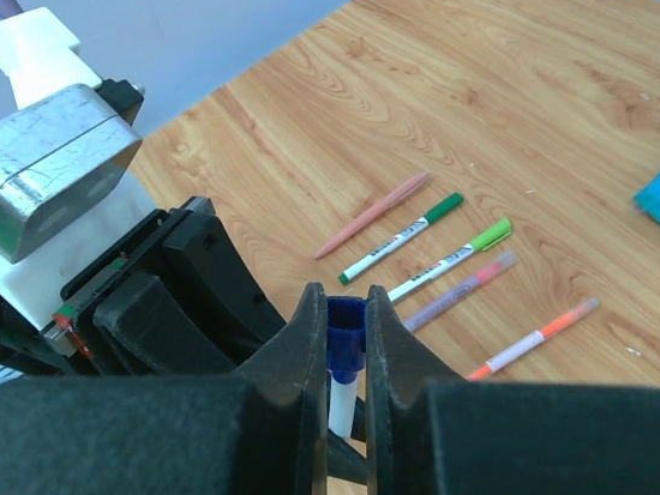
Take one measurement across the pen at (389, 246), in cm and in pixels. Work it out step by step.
Real size ≈ 13.9 cm
Endpoints: (341, 281), (460, 196)
Apparent size = √((460 - 341)² + (281 - 196)²) = 146 px
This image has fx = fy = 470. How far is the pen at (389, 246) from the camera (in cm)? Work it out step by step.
Depth = focal length · real size / apparent size = 470 · 13.9 / 146 = 44.7 cm
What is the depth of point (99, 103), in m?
0.130
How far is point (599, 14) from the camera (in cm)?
54.4
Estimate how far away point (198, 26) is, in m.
0.645
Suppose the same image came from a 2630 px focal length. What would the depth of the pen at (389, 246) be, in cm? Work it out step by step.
Depth = focal length · real size / apparent size = 2630 · 13.9 / 146 = 250.4 cm
